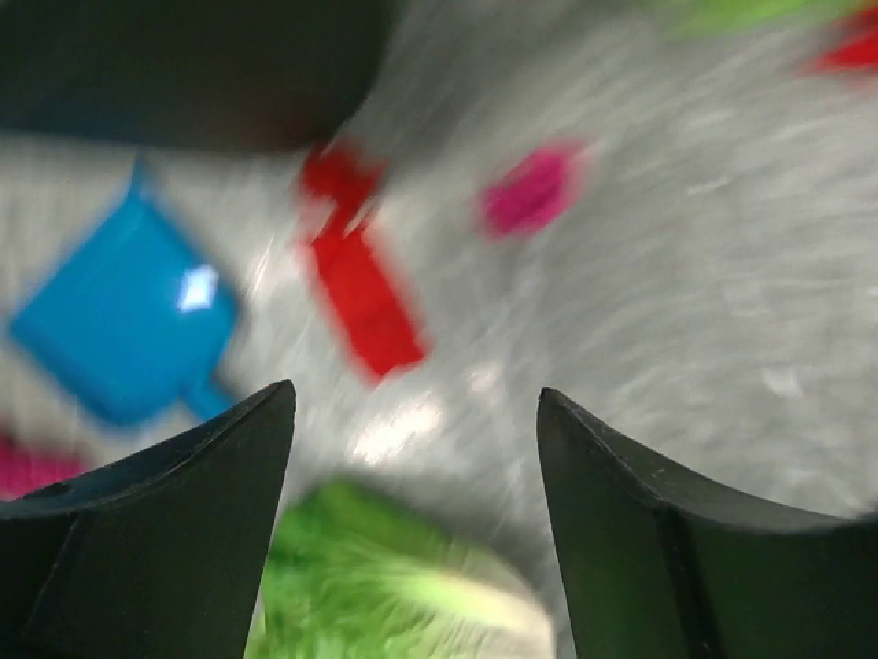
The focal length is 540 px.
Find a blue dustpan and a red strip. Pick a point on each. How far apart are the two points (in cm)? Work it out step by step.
Blue dustpan: pixel (129, 326), depth ~ 33.2 cm
Red strip: pixel (382, 335), depth ~ 33.7 cm
Offset across the image ~ 15.7 cm
Depth offset = 33.7 - 33.2 = 0.5 cm
Straight-line distance = sqrt(offset across the image**2 + depth offset**2) = sqrt(15.7**2 + 0.5**2) = 15.7 cm
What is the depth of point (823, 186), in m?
0.33
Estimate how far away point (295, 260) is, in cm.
33.1
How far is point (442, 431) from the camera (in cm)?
35.4
